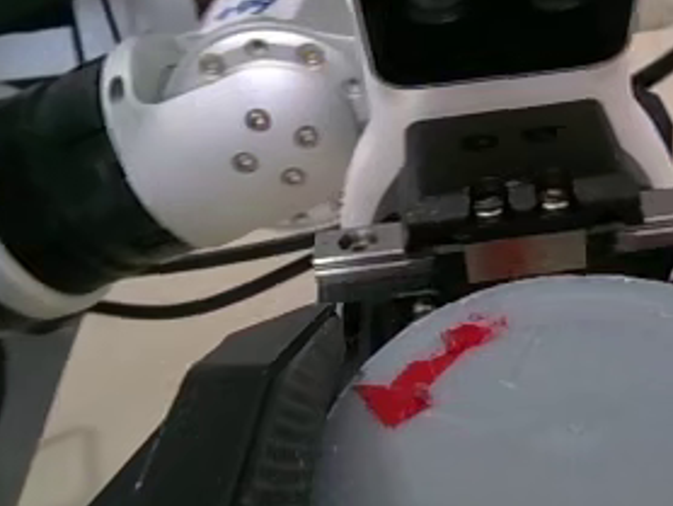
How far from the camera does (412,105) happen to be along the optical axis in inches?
6.25

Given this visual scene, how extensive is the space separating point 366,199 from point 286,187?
0.067 m

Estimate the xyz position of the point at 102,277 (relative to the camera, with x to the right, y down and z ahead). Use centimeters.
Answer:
(-6.0, 0.6, 26.3)

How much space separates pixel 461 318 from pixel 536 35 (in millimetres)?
68

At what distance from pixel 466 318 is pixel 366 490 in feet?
0.067

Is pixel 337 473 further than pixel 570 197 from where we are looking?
No

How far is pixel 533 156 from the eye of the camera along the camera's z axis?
5.86 inches

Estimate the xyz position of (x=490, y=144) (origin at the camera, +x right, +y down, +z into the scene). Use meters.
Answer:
(0.025, -0.018, 0.153)

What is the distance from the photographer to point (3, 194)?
24.8cm

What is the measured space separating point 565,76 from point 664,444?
9.1cm

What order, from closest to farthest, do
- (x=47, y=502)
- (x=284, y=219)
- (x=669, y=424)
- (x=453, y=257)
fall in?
(x=669, y=424) < (x=453, y=257) < (x=284, y=219) < (x=47, y=502)

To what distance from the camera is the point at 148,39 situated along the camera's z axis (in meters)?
0.239

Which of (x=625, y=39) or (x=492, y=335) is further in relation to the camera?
(x=625, y=39)

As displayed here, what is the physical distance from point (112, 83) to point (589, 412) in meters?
0.178

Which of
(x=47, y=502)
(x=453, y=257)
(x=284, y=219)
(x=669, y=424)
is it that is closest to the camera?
(x=669, y=424)

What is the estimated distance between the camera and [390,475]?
3.13 inches

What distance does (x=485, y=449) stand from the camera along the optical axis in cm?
7.9

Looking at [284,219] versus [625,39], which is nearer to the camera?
[625,39]

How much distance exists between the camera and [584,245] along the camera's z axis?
14.0cm

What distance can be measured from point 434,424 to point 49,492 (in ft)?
1.048

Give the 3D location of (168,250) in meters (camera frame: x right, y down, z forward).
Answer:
(-0.042, -0.001, 0.254)

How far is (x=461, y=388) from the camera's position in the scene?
3.32 inches

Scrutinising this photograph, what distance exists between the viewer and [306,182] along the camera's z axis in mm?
232
